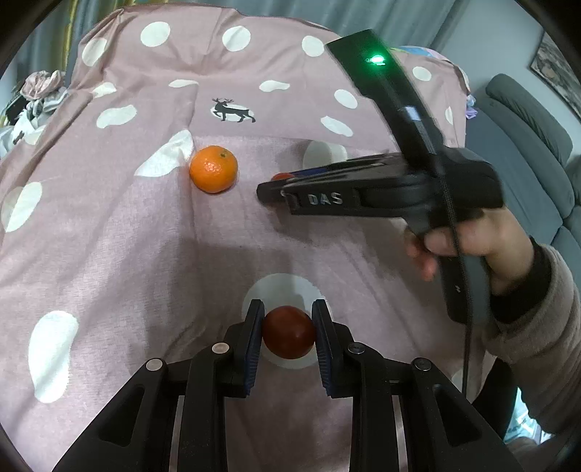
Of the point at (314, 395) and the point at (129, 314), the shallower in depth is the point at (129, 314).
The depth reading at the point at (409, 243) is 0.133 m.
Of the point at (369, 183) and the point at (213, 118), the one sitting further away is the point at (213, 118).
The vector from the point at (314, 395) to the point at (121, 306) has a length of 0.127 m.
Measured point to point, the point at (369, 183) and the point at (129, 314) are 0.138 m apart.
